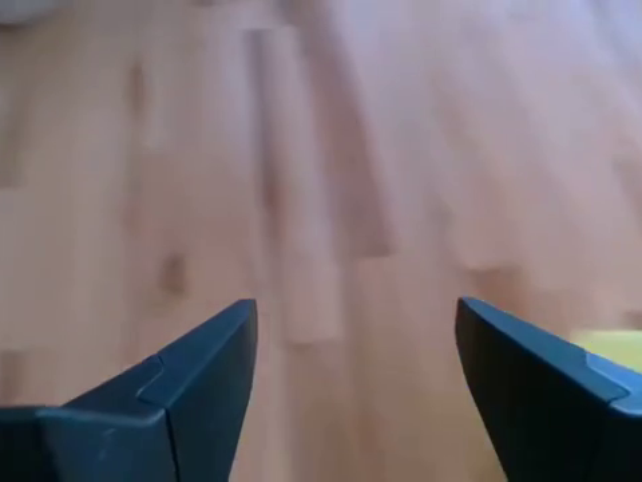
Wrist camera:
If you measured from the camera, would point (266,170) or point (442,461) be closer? point (442,461)
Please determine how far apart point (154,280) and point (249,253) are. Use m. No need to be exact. approximately 0.07 m
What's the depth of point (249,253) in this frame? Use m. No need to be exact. approximately 0.30 m
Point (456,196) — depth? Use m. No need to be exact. approximately 0.31 m
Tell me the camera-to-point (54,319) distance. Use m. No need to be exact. approximately 0.28 m
